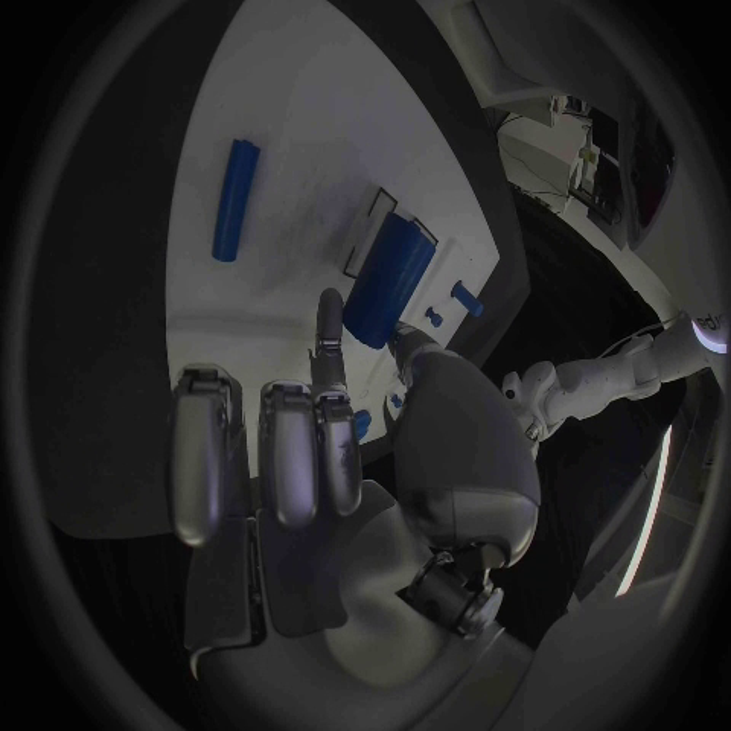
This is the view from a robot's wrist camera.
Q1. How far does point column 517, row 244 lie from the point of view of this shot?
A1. 29.0 centimetres

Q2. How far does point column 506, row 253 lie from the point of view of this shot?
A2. 28.5 centimetres

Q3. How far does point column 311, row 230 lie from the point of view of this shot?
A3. 12.1 centimetres

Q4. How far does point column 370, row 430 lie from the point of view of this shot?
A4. 38.8 centimetres

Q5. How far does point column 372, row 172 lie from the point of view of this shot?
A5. 11.5 centimetres

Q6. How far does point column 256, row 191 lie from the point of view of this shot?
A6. 8.9 centimetres

